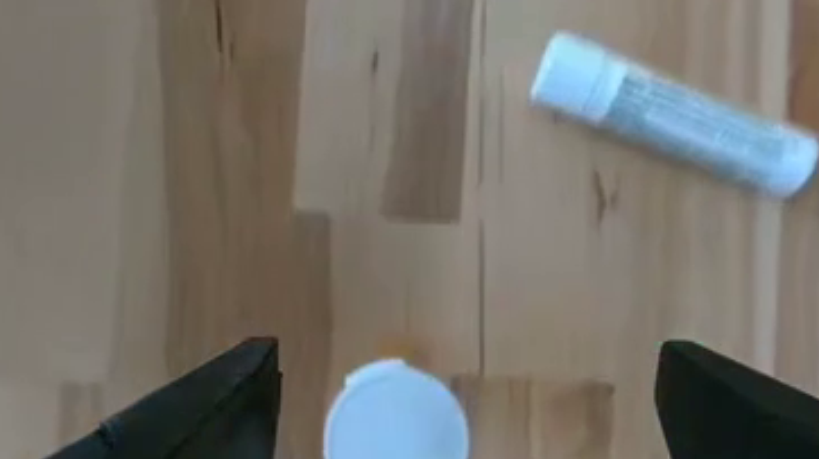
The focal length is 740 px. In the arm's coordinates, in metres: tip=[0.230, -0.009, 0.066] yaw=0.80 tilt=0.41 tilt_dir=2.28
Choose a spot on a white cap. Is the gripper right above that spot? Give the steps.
White cap: pixel (421, 421)
Going straight down, the gripper lands at: (445, 339)
Gap right in the image ≈ -0.009 m
Gap up in the image ≈ -0.010 m
Image right, in the arm's axes = (cos(yaw), sin(yaw)) = (cos(0.80), sin(0.80)) = (0.697, 0.717)
Image up, in the arm's axes = (-sin(yaw), cos(yaw)) = (-0.717, 0.697)
Move = gap right * image right + gap up * image up = -0.009 * (0.697, 0.717) + (-0.010) * (-0.717, 0.697) = (0.001, -0.013) m
New position = tip + move = (0.230, -0.009) + (0.001, -0.013) = (0.231, -0.022) m
Distance to move = sqrt(0.001^2 + (-0.013)^2) = 0.013 m
Lined up (within 0.02 m)? 0.013 < 0.02, so yes
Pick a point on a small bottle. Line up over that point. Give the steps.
Small bottle: pixel (598, 87)
Going straight down, the gripper lands at: (445, 339)
Gap right in the image ≈ 0.036 m
Gap up in the image ≈ 0.063 m
Image right, in the arm's axes = (cos(yaw), sin(yaw)) = (cos(0.80), sin(0.80)) = (0.697, 0.717)
Image up, in the arm's axes = (-sin(yaw), cos(yaw)) = (-0.717, 0.697)
Move = gap right * image right + gap up * image up = 0.036 * (0.697, 0.717) + 0.063 * (-0.717, 0.697) = (-0.020, 0.070) m
New position = tip + move = (0.230, -0.009) + (-0.020, 0.070) = (0.210, 0.061) m
Distance to move = sqrt((-0.020)^2 + 0.070^2) = 0.073 m
Already lined up (within 0.02 m)? 0.073 >= 0.02, so no
